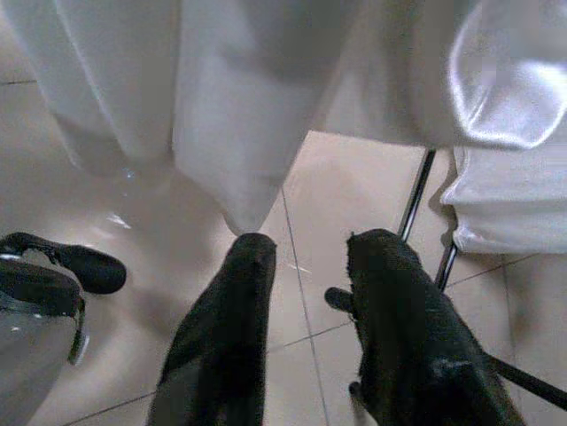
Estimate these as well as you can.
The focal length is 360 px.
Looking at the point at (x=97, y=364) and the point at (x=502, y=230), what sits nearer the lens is the point at (x=97, y=364).
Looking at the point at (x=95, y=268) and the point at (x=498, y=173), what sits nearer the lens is the point at (x=95, y=268).
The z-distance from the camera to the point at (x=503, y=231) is 0.707 m.
